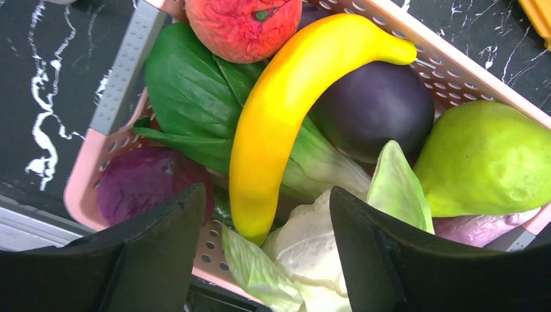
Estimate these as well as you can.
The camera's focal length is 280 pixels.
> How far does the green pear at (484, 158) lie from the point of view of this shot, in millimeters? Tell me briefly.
It's roughly 153 millimeters from the lens.
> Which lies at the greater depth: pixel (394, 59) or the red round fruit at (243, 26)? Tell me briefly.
That's pixel (394, 59).
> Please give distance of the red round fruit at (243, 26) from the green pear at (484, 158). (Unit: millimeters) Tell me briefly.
Somewhere around 147 millimeters.
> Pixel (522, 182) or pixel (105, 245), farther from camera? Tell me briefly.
Pixel (522, 182) is the more distant one.
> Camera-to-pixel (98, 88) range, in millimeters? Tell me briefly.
I'd estimate 237 millimeters.
